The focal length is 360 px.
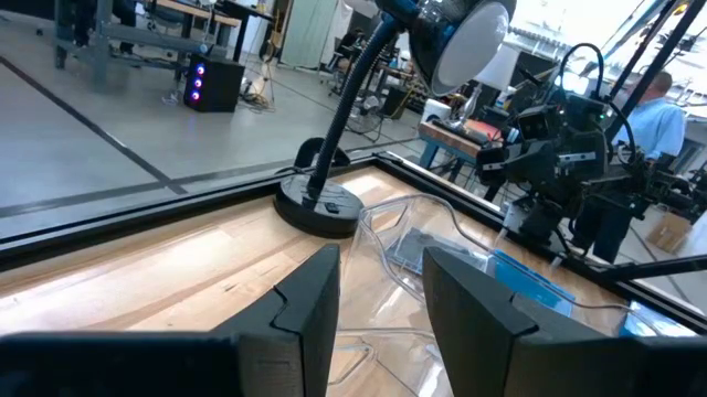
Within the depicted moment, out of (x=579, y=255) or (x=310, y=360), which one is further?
(x=579, y=255)

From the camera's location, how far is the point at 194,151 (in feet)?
8.423

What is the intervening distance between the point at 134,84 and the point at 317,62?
7.144 ft

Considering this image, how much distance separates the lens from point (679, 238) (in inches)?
155.43

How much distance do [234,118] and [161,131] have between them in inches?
37.21

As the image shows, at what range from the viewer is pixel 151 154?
231.2cm

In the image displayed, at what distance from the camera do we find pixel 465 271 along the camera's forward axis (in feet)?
0.282

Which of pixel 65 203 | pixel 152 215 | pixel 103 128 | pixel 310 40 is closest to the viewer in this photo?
pixel 152 215

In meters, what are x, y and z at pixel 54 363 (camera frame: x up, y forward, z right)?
(-0.015, 0.034, -0.029)

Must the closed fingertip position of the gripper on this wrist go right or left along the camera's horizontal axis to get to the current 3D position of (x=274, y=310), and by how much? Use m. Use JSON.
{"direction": "left", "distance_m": 0.025}

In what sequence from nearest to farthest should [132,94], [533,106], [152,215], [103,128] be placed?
[152,215] < [533,106] < [103,128] < [132,94]

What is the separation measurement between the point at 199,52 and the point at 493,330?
3.787m

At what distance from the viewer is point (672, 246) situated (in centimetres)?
399.2

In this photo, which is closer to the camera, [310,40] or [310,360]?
[310,360]

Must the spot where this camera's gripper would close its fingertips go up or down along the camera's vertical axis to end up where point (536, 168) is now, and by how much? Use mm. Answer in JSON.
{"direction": "up", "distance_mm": 69}

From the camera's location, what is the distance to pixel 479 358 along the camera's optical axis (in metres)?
0.072

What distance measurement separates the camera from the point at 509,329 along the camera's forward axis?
0.061 metres

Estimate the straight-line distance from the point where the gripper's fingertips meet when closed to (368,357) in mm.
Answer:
232

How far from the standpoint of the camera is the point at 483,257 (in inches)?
22.62

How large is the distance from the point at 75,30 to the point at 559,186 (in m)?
3.969

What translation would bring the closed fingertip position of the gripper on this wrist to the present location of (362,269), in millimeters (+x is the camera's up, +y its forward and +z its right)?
(-62, 321, -2)

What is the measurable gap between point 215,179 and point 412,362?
2235mm

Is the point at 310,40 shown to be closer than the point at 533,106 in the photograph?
No

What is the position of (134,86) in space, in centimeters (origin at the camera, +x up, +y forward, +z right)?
(110.7, 338.6, -212.1)

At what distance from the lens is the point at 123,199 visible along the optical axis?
1.823 metres

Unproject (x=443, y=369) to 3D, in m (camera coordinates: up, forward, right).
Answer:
(-0.155, 0.328, 0.080)

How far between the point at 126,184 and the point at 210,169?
554mm
